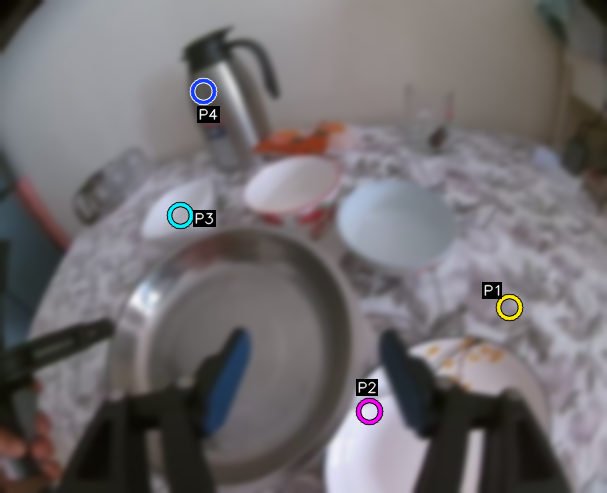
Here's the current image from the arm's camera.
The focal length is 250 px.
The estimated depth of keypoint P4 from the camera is 34.6 cm.
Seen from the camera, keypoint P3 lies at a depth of 36.7 cm.
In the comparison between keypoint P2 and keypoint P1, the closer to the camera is keypoint P2.
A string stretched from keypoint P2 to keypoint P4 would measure 48.6 cm.
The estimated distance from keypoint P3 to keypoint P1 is 45.2 cm.
